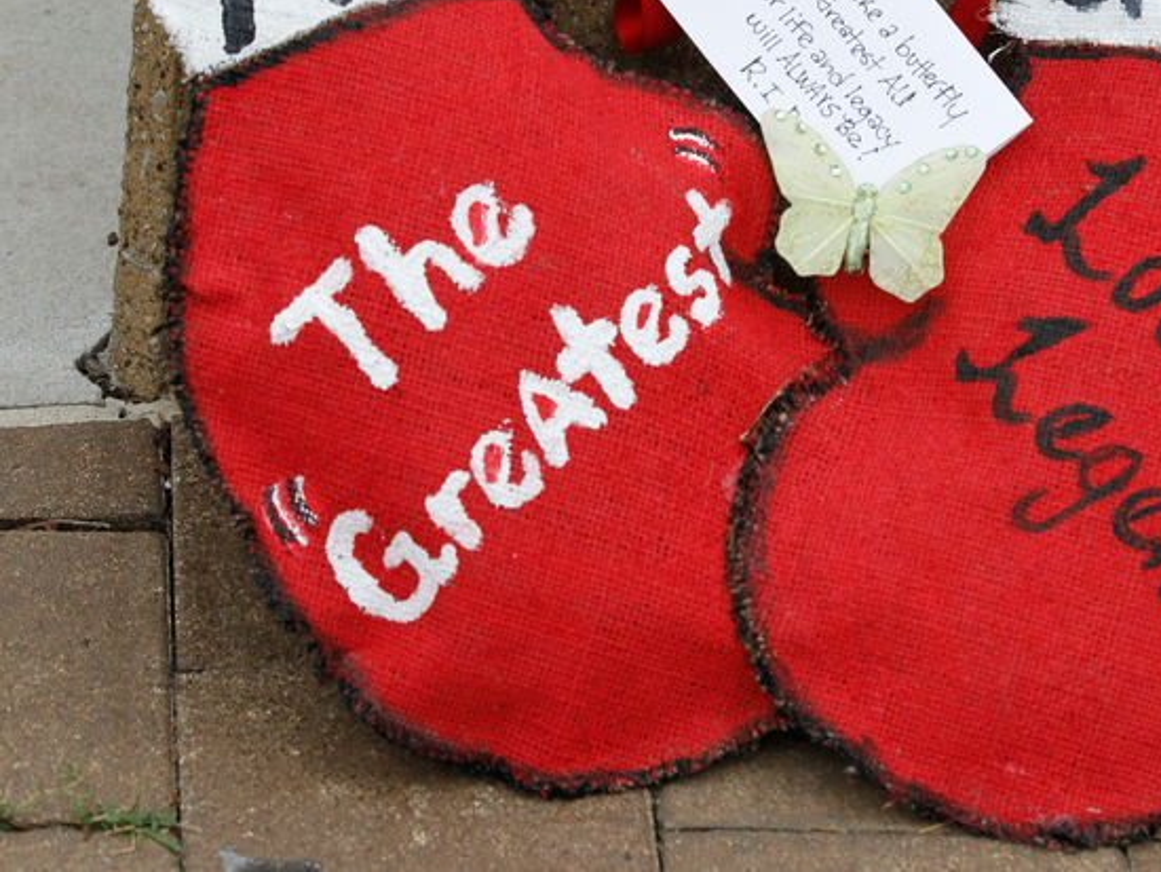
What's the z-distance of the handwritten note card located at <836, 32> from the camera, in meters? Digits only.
1.007
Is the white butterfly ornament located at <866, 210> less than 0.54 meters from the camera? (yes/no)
no
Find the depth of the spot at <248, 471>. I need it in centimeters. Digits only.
92.5
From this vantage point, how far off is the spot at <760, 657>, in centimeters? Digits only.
93.0
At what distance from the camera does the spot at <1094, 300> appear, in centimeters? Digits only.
96.0
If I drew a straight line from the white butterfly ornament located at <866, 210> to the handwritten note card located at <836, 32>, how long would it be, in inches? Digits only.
3.4
